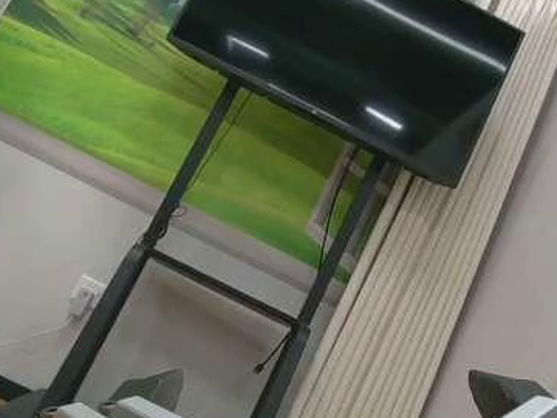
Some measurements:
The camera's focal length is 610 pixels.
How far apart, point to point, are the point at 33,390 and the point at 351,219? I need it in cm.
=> Estimated: 109.1 cm.
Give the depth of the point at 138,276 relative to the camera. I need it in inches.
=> Around 70.5 in.
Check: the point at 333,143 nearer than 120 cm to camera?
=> Nope
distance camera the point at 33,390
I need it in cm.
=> 180.2 cm from the camera.
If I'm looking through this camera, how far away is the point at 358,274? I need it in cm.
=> Roughly 186.4 cm from the viewpoint.
